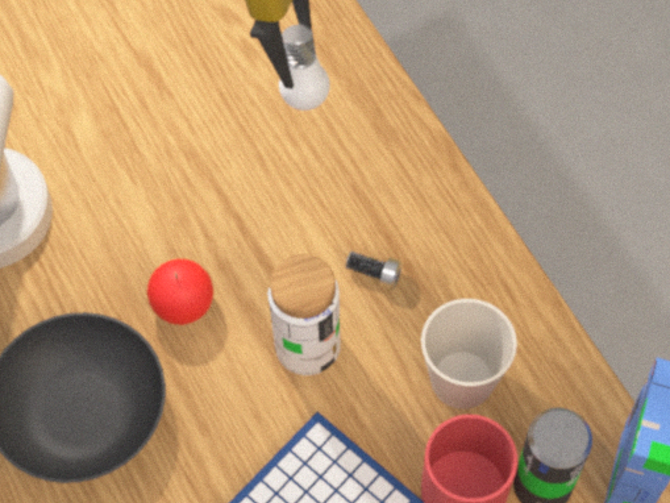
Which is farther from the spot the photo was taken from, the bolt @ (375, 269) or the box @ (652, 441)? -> The bolt is the farther one.
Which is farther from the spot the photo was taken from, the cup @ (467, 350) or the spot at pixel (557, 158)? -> The spot at pixel (557, 158) is the farther one.
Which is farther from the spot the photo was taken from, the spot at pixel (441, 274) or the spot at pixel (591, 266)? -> The spot at pixel (591, 266) is the farther one.
